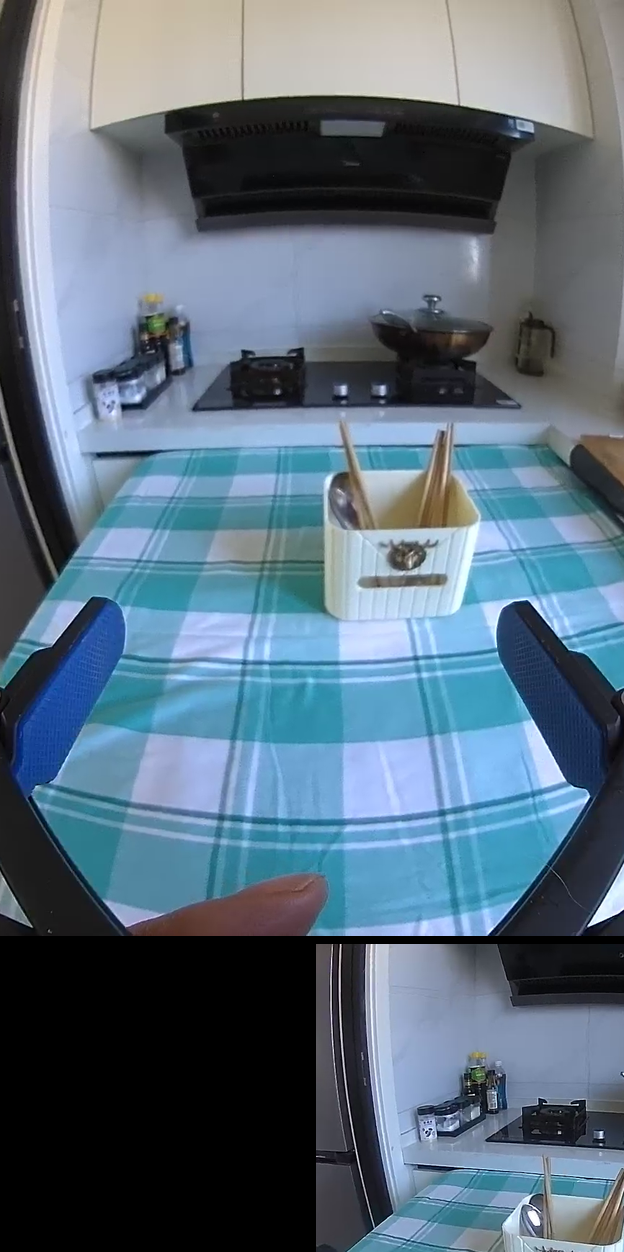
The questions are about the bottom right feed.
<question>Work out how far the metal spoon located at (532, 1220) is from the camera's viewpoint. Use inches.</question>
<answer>Looking through the camera, the metal spoon located at (532, 1220) is about 20 in away.</answer>
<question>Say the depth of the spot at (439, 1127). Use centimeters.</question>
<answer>The spot at (439, 1127) sits 116 cm from the camera.</answer>
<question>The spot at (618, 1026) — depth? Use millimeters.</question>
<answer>From where the picture was taken, the spot at (618, 1026) is about 1281 mm away.</answer>
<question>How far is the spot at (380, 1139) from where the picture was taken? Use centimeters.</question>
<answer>The estimated depth of the spot at (380, 1139) from the camera is 105 cm.</answer>
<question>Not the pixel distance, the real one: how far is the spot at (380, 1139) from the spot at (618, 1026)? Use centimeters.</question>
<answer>The segment joining the spot at (380, 1139) and the spot at (618, 1026) has a length of 95 cm.</answer>
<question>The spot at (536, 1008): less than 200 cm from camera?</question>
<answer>Yes.</answer>
